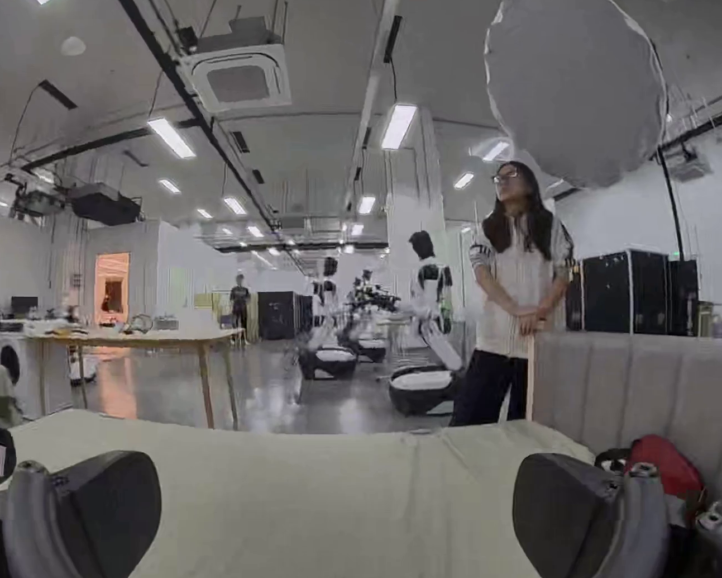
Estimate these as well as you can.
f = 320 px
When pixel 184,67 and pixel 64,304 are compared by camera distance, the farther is pixel 64,304.
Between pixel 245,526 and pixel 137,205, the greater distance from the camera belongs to pixel 137,205.
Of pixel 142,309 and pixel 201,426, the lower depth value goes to pixel 201,426.
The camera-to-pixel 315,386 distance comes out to 3.6 meters.
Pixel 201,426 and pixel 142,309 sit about 5.2 meters from each other.
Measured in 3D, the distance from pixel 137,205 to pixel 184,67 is 5.2 meters.
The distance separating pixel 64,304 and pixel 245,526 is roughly 8.0 meters.
